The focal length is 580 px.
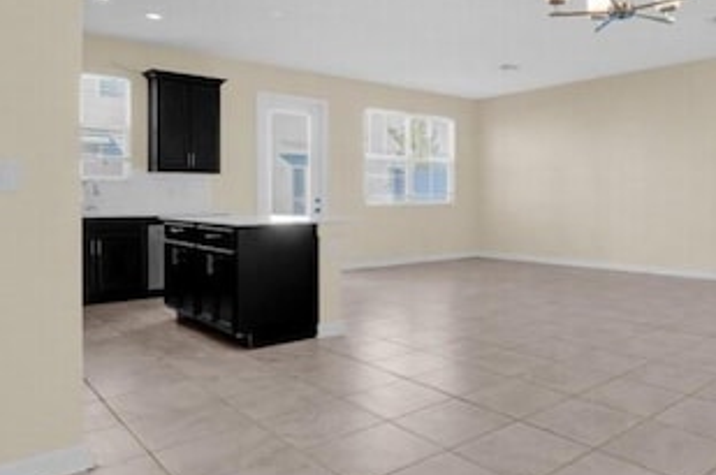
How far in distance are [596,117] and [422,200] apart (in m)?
3.14

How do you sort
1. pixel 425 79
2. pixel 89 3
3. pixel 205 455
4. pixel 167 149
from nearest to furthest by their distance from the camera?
pixel 205 455 < pixel 89 3 < pixel 167 149 < pixel 425 79

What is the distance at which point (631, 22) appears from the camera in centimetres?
516

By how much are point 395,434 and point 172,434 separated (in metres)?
1.02

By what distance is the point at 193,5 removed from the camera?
5.77 m

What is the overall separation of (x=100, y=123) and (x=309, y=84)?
257 centimetres

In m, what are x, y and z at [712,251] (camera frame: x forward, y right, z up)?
(6.57, 4.54, -0.20)

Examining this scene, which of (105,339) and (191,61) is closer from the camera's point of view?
(105,339)

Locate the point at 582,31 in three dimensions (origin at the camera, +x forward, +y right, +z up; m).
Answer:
(5.63, 2.39, 2.19)

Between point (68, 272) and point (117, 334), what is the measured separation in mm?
2652

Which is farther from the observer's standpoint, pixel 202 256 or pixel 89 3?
pixel 89 3

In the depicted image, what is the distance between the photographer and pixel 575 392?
3037 millimetres

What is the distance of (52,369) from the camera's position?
2.63 m

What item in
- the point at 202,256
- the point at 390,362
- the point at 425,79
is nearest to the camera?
the point at 390,362

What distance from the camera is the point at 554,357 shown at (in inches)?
146

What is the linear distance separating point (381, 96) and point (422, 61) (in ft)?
5.40

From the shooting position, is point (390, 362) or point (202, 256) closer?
point (390, 362)

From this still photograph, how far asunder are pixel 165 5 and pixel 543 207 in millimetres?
5845

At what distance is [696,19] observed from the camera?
5002mm

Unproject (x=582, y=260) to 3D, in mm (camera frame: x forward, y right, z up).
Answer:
(8299, 3460, -364)

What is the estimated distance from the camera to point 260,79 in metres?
8.00

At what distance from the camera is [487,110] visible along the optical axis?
984 cm

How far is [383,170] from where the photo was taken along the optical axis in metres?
9.19
